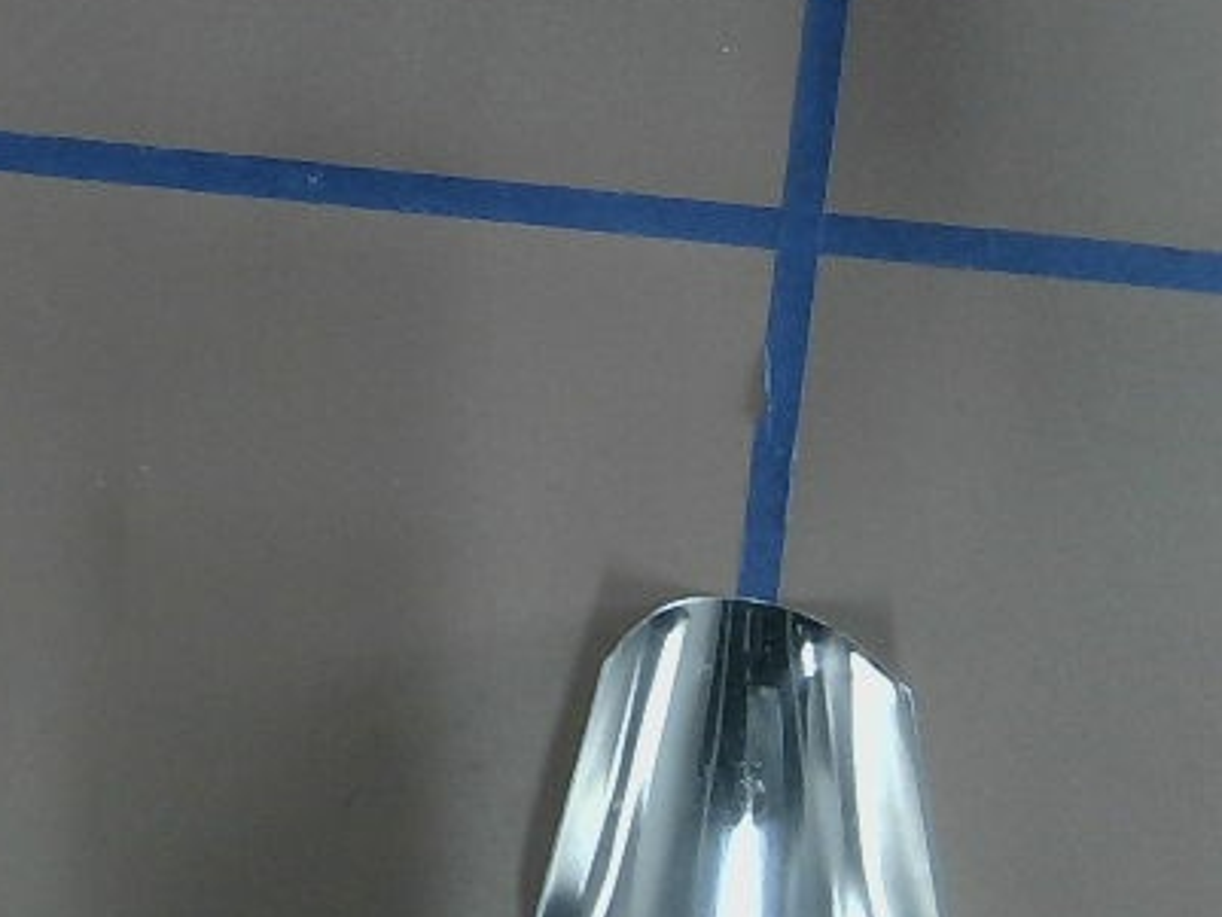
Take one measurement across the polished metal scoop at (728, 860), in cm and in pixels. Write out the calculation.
True span ≈ 8.7 cm
Opposite edges: (550, 860), (930, 860)
Apparent span = 930 - 550 = 380 px
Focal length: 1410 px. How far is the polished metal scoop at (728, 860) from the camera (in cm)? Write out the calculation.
Distance = focal length × true span / apparent span = 1410 × 8.7 / 380 = 32.3 cm
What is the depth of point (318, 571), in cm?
34.6
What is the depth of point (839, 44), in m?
0.336
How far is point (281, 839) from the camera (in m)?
0.347
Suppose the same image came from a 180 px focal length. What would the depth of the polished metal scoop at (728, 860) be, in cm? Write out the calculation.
Distance = focal length × true span / apparent span = 180 × 8.7 / 380 = 4.1 cm
